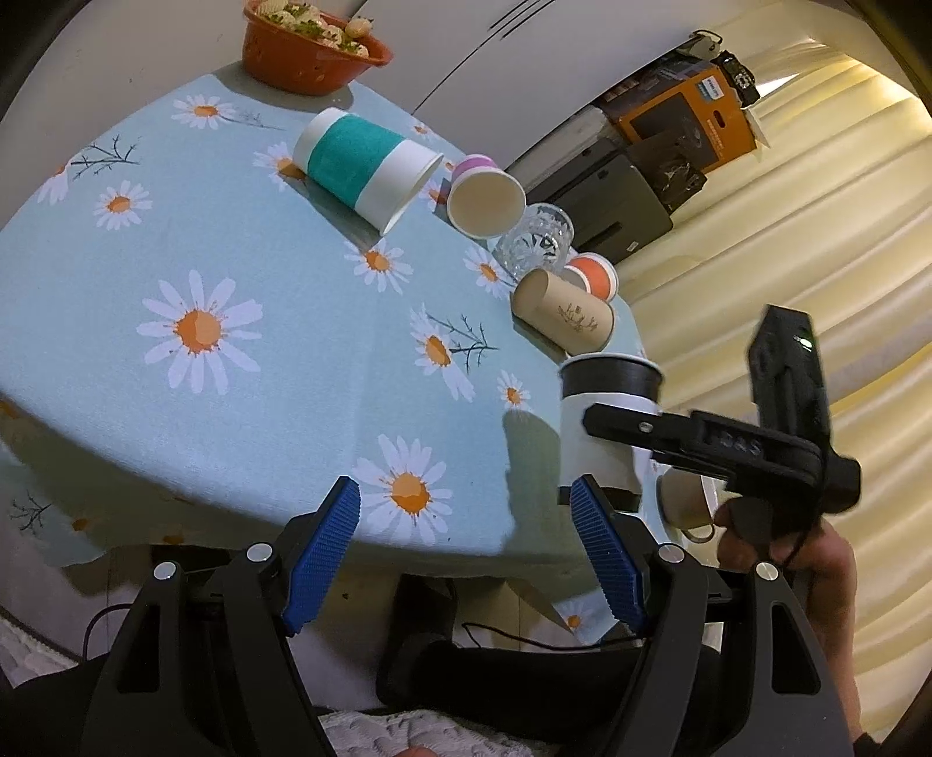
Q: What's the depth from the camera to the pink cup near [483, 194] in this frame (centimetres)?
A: 30.3 centimetres or so.
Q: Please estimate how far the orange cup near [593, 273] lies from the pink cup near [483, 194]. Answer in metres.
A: I'd say 0.171 metres.
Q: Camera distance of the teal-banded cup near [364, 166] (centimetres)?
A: Roughly 19.1 centimetres.
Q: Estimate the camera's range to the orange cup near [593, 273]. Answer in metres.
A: It's about 0.396 metres away.
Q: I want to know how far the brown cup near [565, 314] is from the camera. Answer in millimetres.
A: I'd say 313 millimetres.
